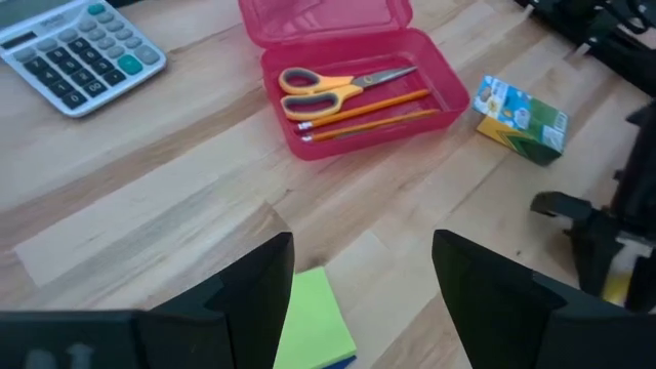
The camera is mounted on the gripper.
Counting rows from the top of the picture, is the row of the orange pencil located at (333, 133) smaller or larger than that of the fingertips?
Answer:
smaller
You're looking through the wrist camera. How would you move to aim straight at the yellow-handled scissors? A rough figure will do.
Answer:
left: 0.01 m / up: 0.03 m
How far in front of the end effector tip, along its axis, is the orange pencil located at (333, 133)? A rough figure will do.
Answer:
0.27 m
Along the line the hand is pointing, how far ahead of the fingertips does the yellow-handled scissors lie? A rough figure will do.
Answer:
0.31 m
